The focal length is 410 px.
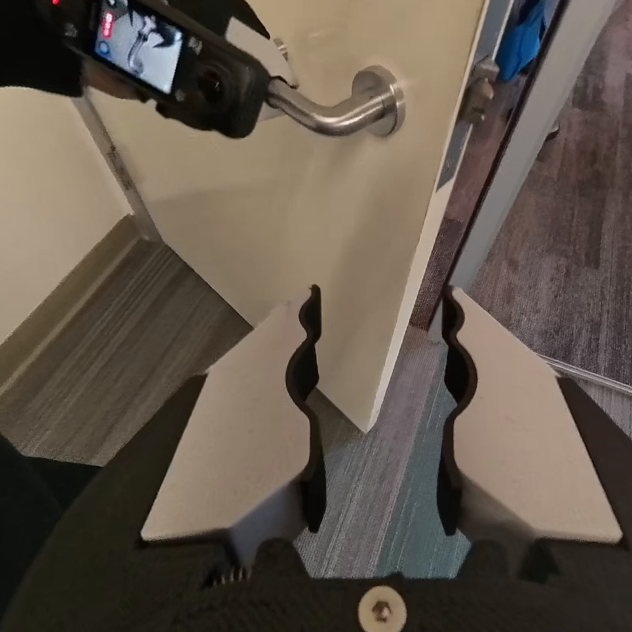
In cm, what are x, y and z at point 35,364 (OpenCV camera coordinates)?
(-70.7, 12.9, 121.3)

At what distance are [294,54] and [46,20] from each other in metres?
0.218

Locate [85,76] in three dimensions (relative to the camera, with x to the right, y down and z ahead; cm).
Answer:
(-14.3, -15.5, 30.1)

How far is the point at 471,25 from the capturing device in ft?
0.858

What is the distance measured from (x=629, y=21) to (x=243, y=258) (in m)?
3.002

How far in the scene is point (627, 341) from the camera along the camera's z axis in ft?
3.861

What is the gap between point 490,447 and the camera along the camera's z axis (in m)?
0.071

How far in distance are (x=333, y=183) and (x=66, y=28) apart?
0.281 m

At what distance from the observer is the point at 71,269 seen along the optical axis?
4.139ft

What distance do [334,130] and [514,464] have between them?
1.036ft

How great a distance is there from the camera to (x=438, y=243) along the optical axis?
1402mm

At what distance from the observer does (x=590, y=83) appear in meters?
1.931

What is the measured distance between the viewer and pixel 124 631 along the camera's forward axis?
0.180 ft

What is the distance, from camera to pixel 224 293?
1.161 metres

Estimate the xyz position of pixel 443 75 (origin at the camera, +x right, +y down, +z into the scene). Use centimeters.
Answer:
(9.7, -17.8, 29.6)

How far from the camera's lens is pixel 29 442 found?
3.647 feet

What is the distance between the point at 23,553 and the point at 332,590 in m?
0.443
